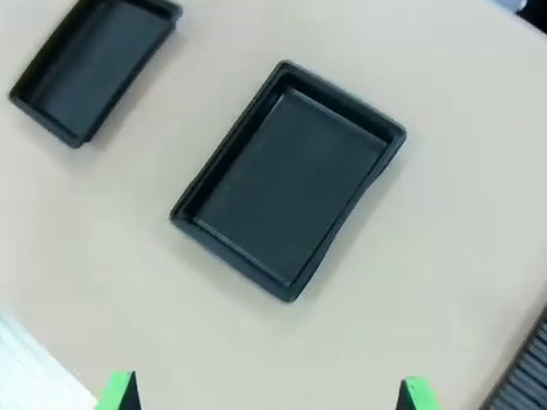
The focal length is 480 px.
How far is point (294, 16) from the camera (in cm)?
46.1
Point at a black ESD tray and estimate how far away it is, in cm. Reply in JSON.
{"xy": [268, 204], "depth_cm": 44.6}
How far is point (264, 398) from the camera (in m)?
0.429
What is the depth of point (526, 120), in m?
0.407
